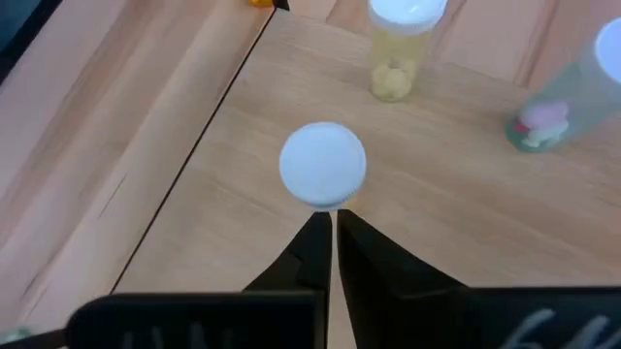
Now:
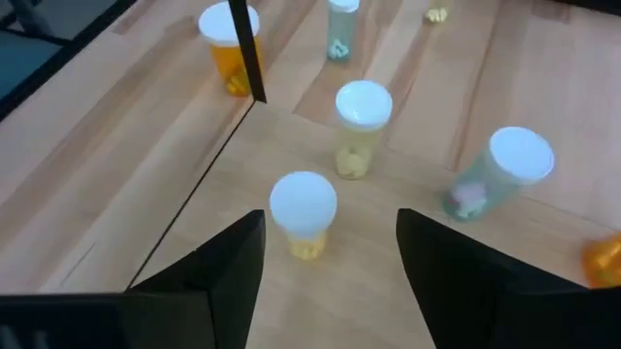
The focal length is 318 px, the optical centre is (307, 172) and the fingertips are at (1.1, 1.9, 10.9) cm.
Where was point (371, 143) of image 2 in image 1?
[417, 54]
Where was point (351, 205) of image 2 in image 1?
[391, 133]
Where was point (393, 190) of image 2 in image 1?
[443, 114]
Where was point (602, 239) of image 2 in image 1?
out of view
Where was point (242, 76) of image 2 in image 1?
out of view
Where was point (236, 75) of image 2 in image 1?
out of view
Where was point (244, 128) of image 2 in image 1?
[263, 44]
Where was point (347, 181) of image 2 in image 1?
[386, 104]
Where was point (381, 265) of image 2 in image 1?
[429, 204]
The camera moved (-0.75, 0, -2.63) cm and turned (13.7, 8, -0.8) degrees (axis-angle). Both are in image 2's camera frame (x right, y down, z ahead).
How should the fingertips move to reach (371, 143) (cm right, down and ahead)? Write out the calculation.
Same point in image 1: (417, 54)
Lens distortion: small
Without the rotation = (417, 54) rotated by (-13.7, -8, 0.8) degrees = (366, 139)
Shift in x = 366 - 371 = -5 px, too small to triangulate
Depth by eye ~ 16.2 cm
Right of the camera = (x - centre x) * depth / focal length = (371 - 307) * 16.2 / 318 = 3.3 cm
Down from the camera = (y - centre y) * depth / focal length = (143 - 172) * 16.2 / 318 = -1.5 cm
From the fingertips = (right, down, depth) - fingertips = (3.3, -1.5, 16.2) - (1.1, 1.9, 10.9) = (2.2, -3.4, 5.3) cm
Would closing now pinch that exact spot? no
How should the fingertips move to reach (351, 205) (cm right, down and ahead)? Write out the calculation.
Same point in image 1: (391, 133)
Lens distortion: small
Without the rotation = (391, 133) rotated by (-13.7, -8, 0.8) degrees = (345, 210)
Shift in x = 345 - 351 = -6 px, too small to triangulate
Depth by eye ~ 18.9 cm
Right of the camera = (x - centre x) * depth / focal length = (351 - 307) * 18.9 / 318 = 2.6 cm
Down from the camera = (y - centre y) * depth / focal length = (205 - 172) * 18.9 / 318 = 2.0 cm
From the fingertips = (right, down, depth) - fingertips = (2.6, 2.0, 18.9) - (1.1, 1.9, 10.9) = (1.5, 0.1, 8.0) cm
Would closing now pinch that exact spot? no
